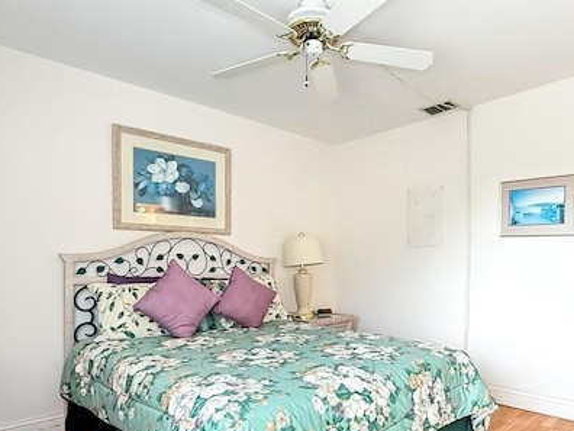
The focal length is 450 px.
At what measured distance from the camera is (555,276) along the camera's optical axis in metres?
3.07

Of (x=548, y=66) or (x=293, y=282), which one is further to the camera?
(x=293, y=282)

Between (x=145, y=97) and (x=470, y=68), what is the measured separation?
240 cm

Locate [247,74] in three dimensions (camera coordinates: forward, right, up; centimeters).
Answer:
(332, -25, 95)

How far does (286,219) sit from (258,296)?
1.25m

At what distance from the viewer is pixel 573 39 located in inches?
102

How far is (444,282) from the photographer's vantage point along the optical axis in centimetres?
383

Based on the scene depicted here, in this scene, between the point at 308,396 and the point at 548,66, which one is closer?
the point at 308,396

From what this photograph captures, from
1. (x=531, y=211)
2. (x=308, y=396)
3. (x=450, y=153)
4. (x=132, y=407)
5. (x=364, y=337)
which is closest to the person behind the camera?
(x=308, y=396)

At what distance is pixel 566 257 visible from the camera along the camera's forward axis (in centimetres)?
303

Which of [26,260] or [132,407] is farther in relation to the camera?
[26,260]

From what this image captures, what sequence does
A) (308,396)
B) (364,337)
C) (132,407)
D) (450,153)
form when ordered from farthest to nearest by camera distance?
(450,153) → (364,337) → (132,407) → (308,396)

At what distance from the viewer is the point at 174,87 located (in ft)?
12.0

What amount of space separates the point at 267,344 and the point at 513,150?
7.96 feet

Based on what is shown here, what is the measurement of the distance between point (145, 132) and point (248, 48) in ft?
3.85

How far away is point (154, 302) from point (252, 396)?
1584 mm

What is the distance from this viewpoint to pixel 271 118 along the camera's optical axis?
4231 millimetres

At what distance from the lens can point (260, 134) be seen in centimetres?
440

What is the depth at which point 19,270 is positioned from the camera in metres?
3.11

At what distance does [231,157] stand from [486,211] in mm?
2248

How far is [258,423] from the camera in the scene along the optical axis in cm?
150

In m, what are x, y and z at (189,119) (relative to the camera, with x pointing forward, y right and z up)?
(3.94, -0.77, 0.76)

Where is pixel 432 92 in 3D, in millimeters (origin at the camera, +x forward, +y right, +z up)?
(3472, 1138, 945)
